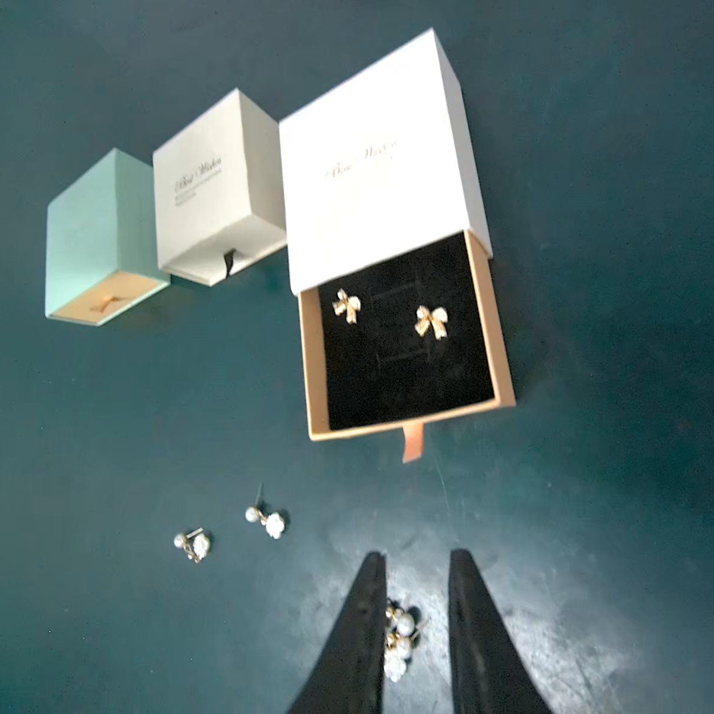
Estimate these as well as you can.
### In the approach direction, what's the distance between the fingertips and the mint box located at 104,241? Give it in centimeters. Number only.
22.1

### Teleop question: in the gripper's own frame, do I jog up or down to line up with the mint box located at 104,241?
up

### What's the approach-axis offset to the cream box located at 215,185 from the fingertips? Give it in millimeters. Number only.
191

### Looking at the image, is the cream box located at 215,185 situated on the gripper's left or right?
left

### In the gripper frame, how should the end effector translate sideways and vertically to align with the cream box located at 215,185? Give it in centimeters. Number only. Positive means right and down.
-11.5, -6.5

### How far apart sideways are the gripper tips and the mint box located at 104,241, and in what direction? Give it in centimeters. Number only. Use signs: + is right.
-21.4

